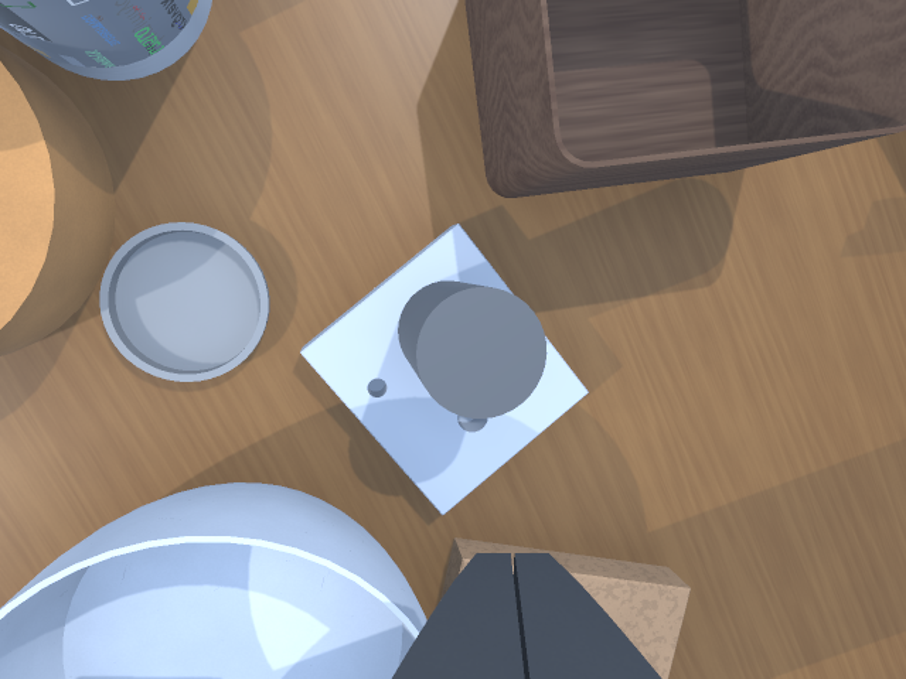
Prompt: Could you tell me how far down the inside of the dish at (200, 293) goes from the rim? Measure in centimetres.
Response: 0.6

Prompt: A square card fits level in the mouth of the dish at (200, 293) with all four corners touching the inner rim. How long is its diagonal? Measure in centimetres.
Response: 5.0

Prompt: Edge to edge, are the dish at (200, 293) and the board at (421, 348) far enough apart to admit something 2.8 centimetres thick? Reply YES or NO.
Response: NO

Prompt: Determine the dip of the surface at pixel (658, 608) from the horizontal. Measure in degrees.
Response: 0

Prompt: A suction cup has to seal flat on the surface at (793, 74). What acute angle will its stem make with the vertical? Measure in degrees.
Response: 90

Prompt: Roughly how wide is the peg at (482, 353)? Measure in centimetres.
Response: 3.6

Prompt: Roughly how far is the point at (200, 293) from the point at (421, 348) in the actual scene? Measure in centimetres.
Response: 10.3

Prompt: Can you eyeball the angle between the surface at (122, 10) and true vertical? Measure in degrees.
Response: 0

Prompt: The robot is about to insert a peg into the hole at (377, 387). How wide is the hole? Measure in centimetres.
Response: 0.7

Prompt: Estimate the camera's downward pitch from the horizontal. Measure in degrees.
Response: 78

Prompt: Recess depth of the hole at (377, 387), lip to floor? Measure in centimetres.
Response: 1.1

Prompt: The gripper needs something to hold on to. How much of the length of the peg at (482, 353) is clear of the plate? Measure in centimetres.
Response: 5.9

